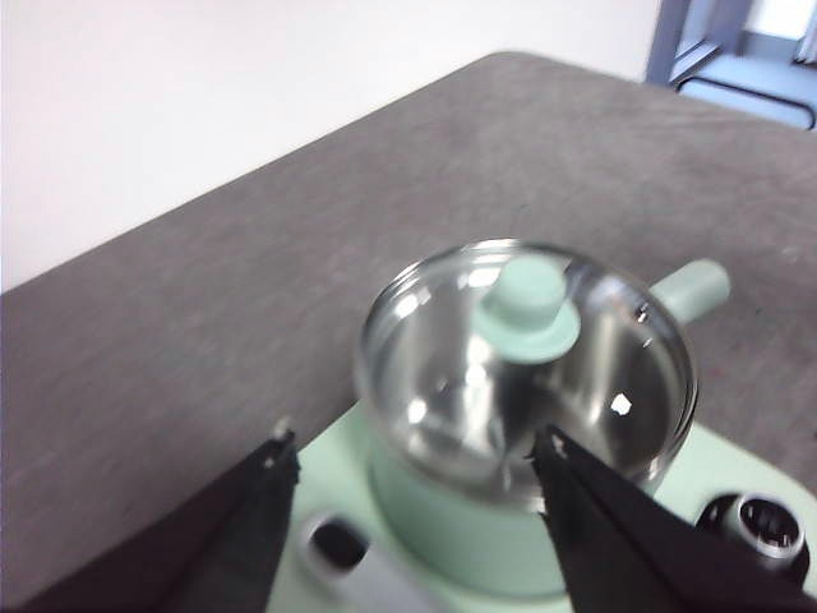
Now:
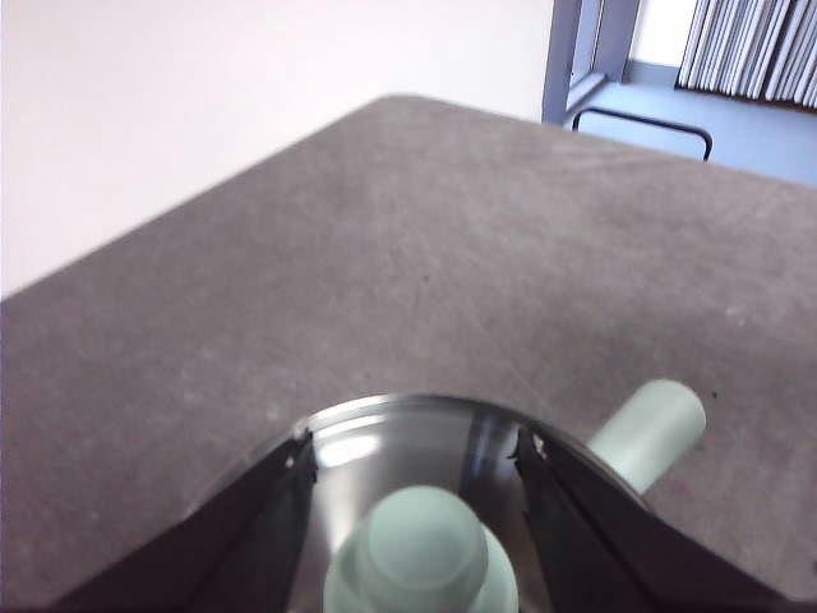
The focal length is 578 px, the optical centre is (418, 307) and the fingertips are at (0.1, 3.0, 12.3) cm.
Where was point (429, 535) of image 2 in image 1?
[537, 282]
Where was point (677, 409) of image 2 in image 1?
[708, 280]
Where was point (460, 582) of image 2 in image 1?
[551, 305]
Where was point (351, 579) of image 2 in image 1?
[489, 307]
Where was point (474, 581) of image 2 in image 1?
[557, 307]
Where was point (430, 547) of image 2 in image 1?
[537, 287]
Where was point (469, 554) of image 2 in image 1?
[557, 293]
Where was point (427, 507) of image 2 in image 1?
[536, 271]
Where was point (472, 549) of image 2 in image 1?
[559, 292]
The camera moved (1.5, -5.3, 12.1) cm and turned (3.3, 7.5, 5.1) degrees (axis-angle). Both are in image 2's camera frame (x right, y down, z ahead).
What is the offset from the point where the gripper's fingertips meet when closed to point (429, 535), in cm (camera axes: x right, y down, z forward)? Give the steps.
Same point in image 1: (537, 282)
Lens distortion: small
With the camera's turn undone = (537, 282) rotated by (-3.3, -7.5, -5.1) degrees = (459, 309)
Shift in y = 309 − 535 = -226 px
Pixels from centre = 309 − 307 = 2 px
Depth = (focal length × move down − pixels from centre × move ahead) ÷ shift = (578 × (-5.3) − 2 × 12.1) ÷ (-226) = (-3063.4 − 24.2) ÷ (-226) = -3087.6 ÷ (-226) = 13.7 cm
Right of the camera = (x − centre x) × depth ÷ focal length = (429 − 418) × 13.7 ÷ 578 = 0.3 cm
Down from the camera = (y − centre y) × depth ÷ focal length = (535 − 307) × 13.7 ÷ 578 = 5.4 cm
Offset = (right, down, depth) − fingertips = (0.3, 5.4, 13.7) − (0.1, 3.0, 12.3) = (0.2, 2.4, 1.4) cm
Between the fingers? no
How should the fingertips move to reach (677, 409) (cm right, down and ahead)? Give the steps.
Same point in image 1: (708, 280)
Lens distortion: small
With the camera's turn undone = (708, 280) rotated by (-3.3, -7.5, -5.1) degrees = (616, 293)
Shift in y = 293 − 409 = -116 px
Pixels from centre = 293 − 307 = -14 px
Depth = (focal length × move down − pixels from centre × move ahead) ÷ shift = (578 × (-5.3) − (-14) × 12.1) ÷ (-116) = (-3063.4 − (-169.4)) ÷ (-116) = -2894 ÷ (-116) = 24.9 cm
Right of the camera = (x − centre x) × depth ÷ focal length = (677 − 418) × 24.9 ÷ 578 = 11.2 cm
Down from the camera = (y − centre y) × depth ÷ focal length = (409 − 307) × 24.9 ÷ 578 = 4.4 cm
Offset = (right, down, depth) − fingertips = (11.2, 4.4, 24.9) − (0.1, 3.0, 12.3) = (11.1, 1.4, 12.6) cm
Between the fingers? no
